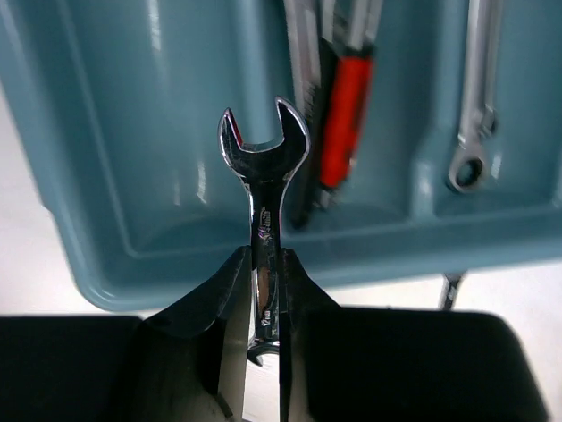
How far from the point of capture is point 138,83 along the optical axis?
26.4 cm

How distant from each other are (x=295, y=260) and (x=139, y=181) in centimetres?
20.3

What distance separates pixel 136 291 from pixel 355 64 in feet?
0.70

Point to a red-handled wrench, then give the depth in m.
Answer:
(345, 113), 0.249 m

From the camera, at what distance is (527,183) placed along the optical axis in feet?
0.99

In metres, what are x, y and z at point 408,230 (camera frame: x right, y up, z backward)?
(0.100, -0.015, -0.274)

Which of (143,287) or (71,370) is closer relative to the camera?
(71,370)

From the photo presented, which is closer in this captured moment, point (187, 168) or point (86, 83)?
point (86, 83)

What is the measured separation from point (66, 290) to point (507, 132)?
0.43 metres

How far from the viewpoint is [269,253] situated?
0.14 metres

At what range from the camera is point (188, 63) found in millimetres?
262

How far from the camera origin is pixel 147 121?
274 mm

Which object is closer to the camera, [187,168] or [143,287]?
[143,287]

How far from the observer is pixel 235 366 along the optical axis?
90mm

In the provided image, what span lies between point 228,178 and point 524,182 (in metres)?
0.26

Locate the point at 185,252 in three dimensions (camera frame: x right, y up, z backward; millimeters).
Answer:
(-74, -32, -270)

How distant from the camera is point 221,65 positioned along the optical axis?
0.26m

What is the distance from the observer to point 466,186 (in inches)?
12.25
